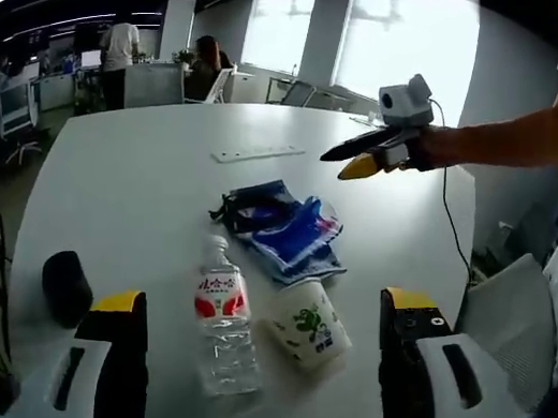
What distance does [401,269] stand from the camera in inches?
13.47

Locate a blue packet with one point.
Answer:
[294,239]

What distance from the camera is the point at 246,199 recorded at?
377mm

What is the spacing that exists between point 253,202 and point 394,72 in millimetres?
2656

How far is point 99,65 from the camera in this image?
1.76m

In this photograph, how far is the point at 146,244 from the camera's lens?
0.874 feet

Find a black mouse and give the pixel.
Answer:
[67,284]

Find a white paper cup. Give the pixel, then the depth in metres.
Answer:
(309, 327), 0.179 metres

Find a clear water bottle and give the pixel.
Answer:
(223, 325)

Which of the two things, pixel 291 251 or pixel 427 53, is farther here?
pixel 427 53

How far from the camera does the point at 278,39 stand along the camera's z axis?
3124 millimetres

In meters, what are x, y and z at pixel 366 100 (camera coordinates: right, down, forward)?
(1.088, -1.298, 2.381)

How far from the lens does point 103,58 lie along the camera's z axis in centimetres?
145.1

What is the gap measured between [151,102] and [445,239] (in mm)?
1735

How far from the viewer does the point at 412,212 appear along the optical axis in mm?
521

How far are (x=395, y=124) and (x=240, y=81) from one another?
3.45 metres

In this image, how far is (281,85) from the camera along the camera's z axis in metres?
2.96

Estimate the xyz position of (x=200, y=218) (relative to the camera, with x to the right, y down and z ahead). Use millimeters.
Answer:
(-122, 15, 337)

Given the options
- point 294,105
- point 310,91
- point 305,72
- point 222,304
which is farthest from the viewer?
point 305,72

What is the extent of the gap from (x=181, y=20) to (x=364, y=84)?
4.82 m

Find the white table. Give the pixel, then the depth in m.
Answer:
(141, 169), 0.402 m

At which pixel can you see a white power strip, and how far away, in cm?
(258, 152), 58.4 cm

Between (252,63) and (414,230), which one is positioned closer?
(414,230)
